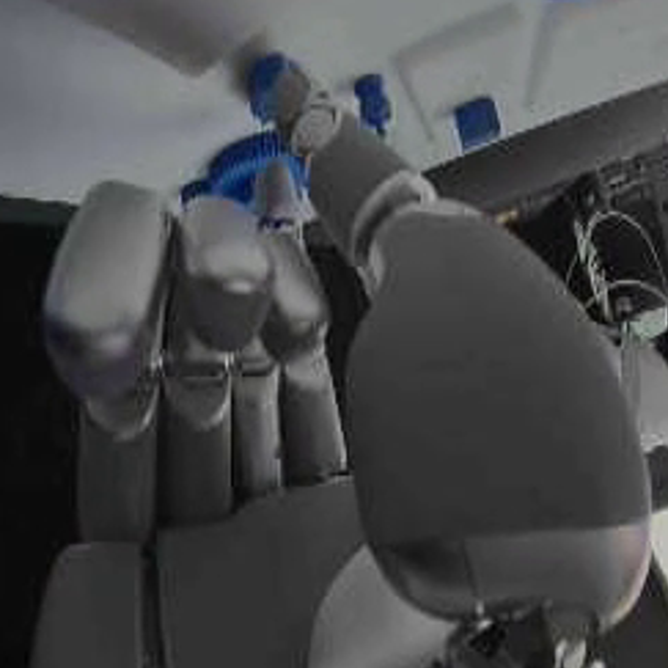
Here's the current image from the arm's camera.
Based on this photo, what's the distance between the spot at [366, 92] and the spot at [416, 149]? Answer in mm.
104 millimeters
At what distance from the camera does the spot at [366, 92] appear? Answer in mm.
142 millimeters
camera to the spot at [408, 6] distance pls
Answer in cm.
10.6 centimeters
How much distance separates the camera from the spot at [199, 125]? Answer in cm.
14.2 centimeters
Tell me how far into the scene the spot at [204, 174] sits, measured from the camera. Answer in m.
0.186 meters
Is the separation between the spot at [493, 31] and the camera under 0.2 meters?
Yes
